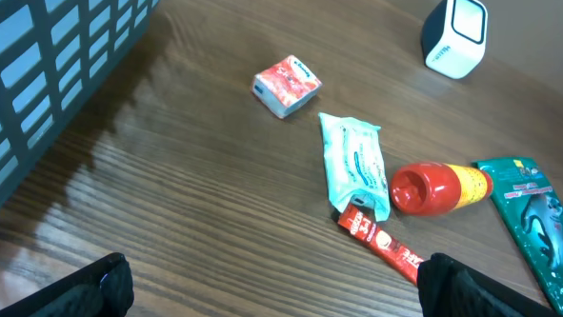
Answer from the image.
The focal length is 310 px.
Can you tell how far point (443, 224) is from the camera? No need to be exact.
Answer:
380 mm
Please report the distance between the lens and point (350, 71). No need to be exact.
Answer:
458 mm
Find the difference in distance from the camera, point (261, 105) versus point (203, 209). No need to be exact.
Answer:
85 mm
